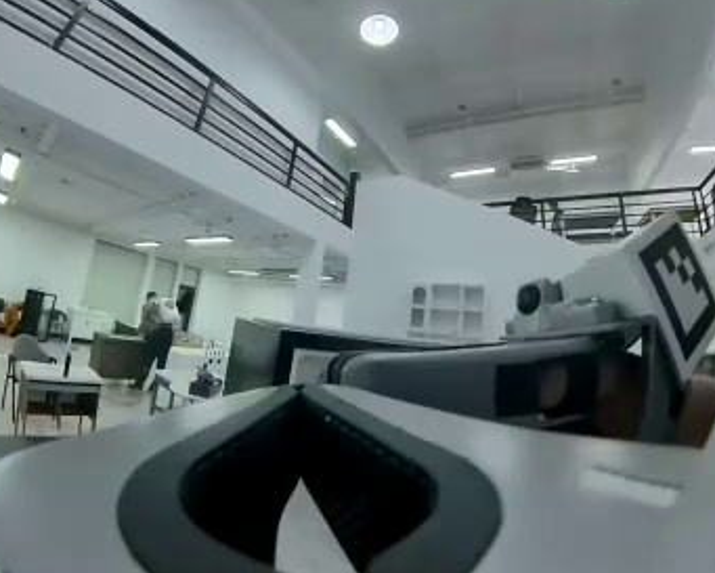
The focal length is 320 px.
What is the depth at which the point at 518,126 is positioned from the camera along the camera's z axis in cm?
654.4

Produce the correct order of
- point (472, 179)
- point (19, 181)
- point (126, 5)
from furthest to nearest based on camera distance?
point (472, 179), point (19, 181), point (126, 5)

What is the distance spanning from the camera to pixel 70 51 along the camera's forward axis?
1.47m

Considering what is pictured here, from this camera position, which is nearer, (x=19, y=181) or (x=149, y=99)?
(x=149, y=99)

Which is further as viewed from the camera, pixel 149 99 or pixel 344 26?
pixel 344 26

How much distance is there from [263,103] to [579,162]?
8.00 meters

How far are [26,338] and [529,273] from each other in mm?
5959

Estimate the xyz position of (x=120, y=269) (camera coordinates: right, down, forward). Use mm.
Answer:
(-5155, -217, 5755)

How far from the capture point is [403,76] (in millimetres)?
5386

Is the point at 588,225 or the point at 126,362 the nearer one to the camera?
the point at 126,362

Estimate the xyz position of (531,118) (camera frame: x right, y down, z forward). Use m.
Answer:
(4.053, -3.576, 6.231)

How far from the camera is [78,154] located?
7.608 feet

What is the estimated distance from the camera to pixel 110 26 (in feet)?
5.43

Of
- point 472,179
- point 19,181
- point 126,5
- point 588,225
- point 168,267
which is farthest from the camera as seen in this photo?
point 472,179

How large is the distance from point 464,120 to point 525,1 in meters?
3.13

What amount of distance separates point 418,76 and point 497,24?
1.79 metres

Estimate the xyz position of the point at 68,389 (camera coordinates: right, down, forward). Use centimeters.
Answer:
(-213.9, 89.4, 179.9)

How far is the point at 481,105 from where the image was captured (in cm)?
605.9

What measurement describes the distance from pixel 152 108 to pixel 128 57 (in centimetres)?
62.9

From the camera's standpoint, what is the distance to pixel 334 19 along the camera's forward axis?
13.538ft

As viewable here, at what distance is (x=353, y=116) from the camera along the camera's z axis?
5.35m

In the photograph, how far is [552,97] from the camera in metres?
5.53

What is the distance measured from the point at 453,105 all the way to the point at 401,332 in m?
4.98
